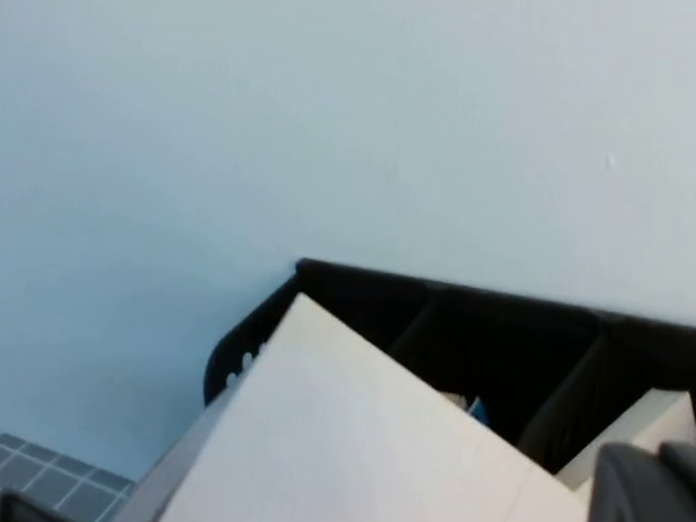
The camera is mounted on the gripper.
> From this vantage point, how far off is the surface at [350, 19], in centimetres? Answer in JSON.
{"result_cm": 35.1}
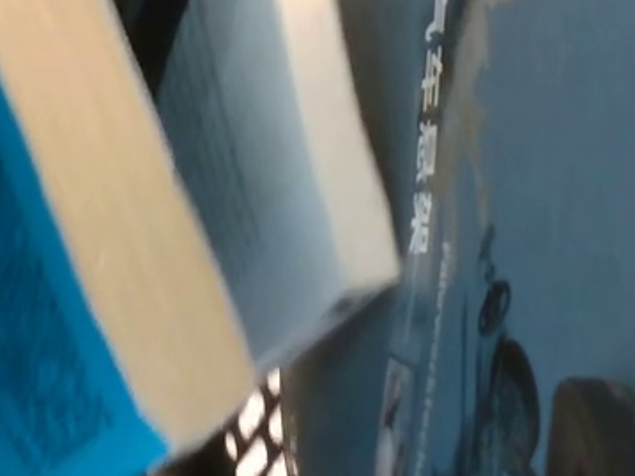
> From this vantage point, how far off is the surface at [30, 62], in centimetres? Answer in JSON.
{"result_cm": 19.4}
